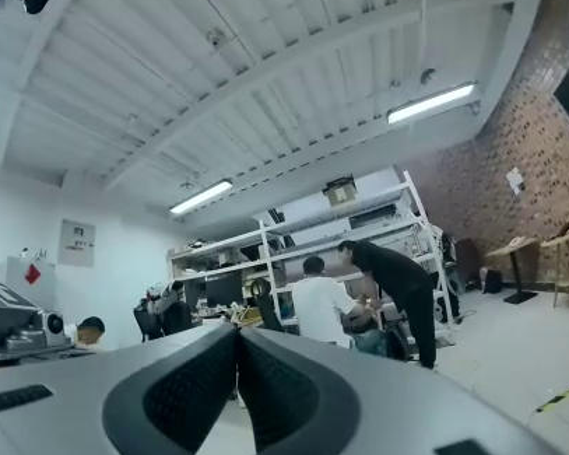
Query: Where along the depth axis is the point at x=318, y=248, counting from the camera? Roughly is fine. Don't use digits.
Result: Two hundred seventy-seven centimetres.
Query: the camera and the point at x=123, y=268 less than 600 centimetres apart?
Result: Yes.
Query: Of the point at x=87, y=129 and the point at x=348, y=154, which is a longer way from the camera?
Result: The point at x=348, y=154.
